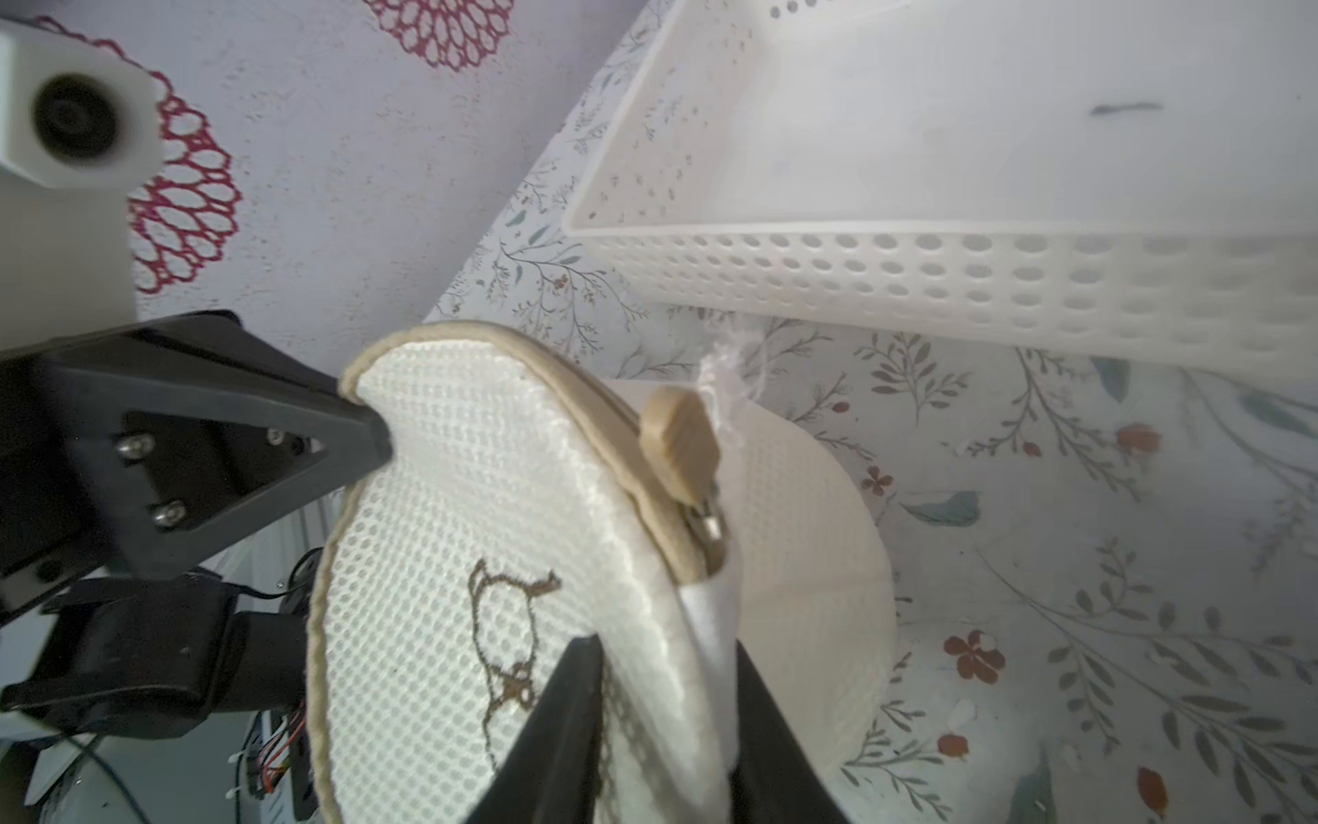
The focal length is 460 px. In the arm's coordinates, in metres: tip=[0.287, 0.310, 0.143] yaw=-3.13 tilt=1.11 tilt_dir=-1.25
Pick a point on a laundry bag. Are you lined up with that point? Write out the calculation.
Laundry bag: at (443, 500)
Spot straight below the gripper: (656, 666)
Error right in the picture ≈ -0.063 m
Error up in the picture ≈ 0.041 m
Picture right, in the arm's axes = (cos(yaw), sin(yaw)) = (cos(-3.13), sin(-3.13)) = (-1.000, -0.012)
Picture up, in the arm's axes = (-sin(yaw), cos(yaw)) = (0.012, -1.000)
Move = error right · picture right + error up · picture up = -0.063 · (-1.000, -0.012) + 0.041 · (0.012, -1.000) = (0.063, -0.040) m
Target = tip + move = (0.287, 0.310) + (0.063, -0.040) = (0.350, 0.270) m
Length of the move = √(0.063² + (-0.040)²) = 0.075 m
Lined up (within 0.02 m)? 0.075 ≥ 0.02, so no
